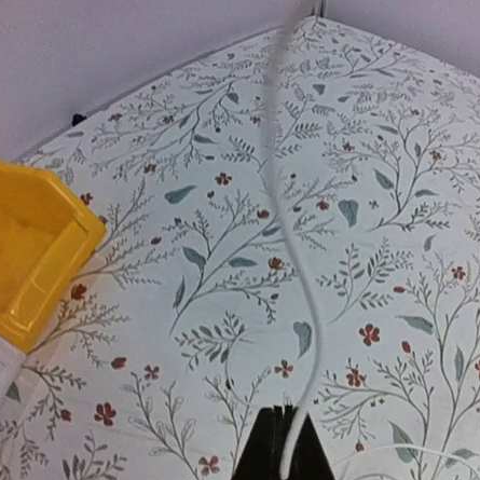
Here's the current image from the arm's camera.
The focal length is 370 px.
After a 10 inches push forward along its pointing axis, is the end effector still shy of the yellow bin at <17, 237>? Yes or no? No
Does the end effector need a leftward or rightward shift to align with the yellow bin at <17, 237>? Left
